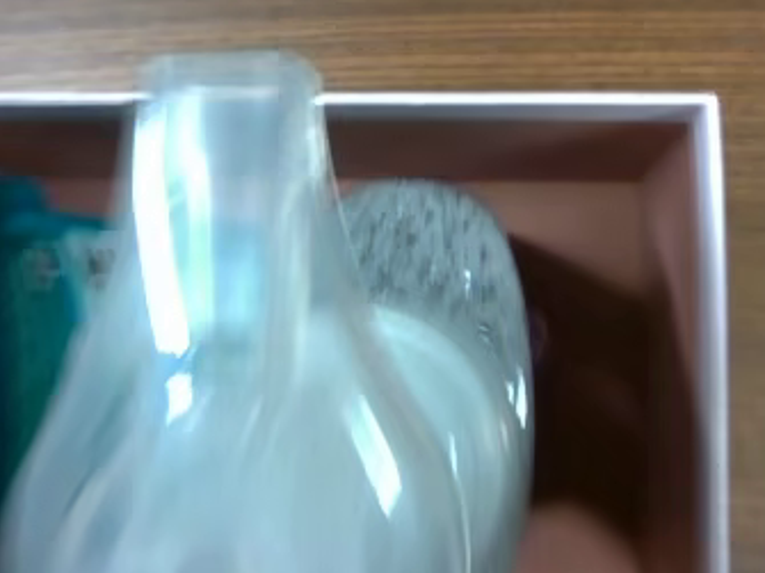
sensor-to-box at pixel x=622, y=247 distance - 0.218 meters
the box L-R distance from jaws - right 0.038 meters
